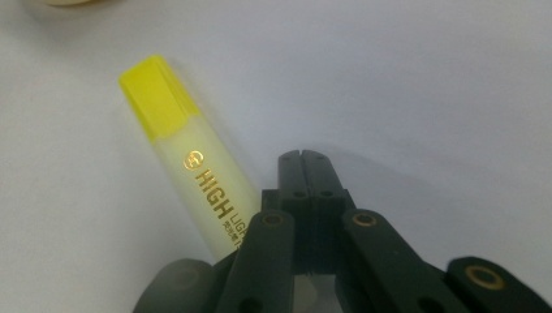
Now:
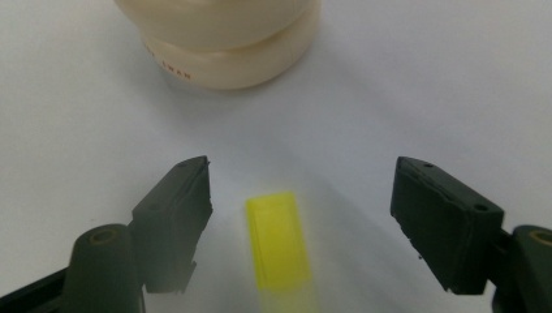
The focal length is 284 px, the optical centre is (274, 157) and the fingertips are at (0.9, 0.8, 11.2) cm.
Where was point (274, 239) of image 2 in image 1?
[151, 99]
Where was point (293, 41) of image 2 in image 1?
out of view
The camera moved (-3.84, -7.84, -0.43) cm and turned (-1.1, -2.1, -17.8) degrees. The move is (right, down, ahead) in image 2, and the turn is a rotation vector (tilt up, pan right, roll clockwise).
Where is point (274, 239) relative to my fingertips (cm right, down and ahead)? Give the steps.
Same point in image 1: (151, 99)
Lens distortion: small
Without the rotation = (151, 99) rotated by (1.1, 2.1, 17.8) degrees = (186, 61)
Disparity in y = 61 - 239 = -178 px
Pixels from centre = 61 - 157 = -96 px
Depth = (focal length * move down - pixels from centre * move ahead) / disparity = (284 * (-7.84) - (-96) * (-0.43)) / (-178) = (-2226.56 - 41.28) / (-178) = -2267.84 / (-178) = 12.7 cm
Right of the camera = (x - centre x) * depth / focal length = (274 - 274) * 12.7 / 284 = 0.0 cm
Down from the camera = (y - centre y) * depth / focal length = (239 - 157) * 12.7 / 284 = 3.7 cm
Offset = (right, down, depth) - fingertips = (0.0, 3.7, 12.7) - (0.9, 0.8, 11.2) = (-0.9, 2.9, 1.5) cm
Would the fingertips close on that exact spot? no
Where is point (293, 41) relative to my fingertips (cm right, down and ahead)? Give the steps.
Same point in image 1: out of view, so can't triangulate
Depth by eye ~ 14.3 cm
Right of the camera = (x - centre x) * depth / focal length = (293 - 274) * 14.3 / 284 = 1.0 cm
Down from the camera = (y - centre y) * depth / focal length = (41 - 157) * 14.3 / 284 = -5.8 cm
Offset = (right, down, depth) - fingertips = (1.0, -5.8, 14.3) - (0.9, 0.8, 11.2) = (0.1, -6.6, 3.1) cm
Would the fingertips close on that exact spot? no
